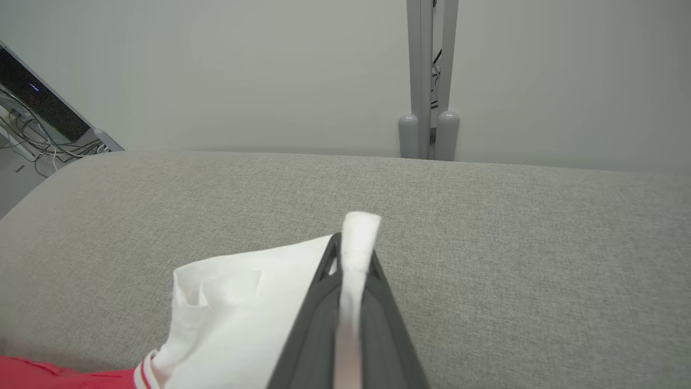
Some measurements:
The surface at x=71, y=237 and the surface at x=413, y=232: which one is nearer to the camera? surface at x=413, y=232
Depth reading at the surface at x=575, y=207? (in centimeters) 19
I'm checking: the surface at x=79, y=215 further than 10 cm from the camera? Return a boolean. True
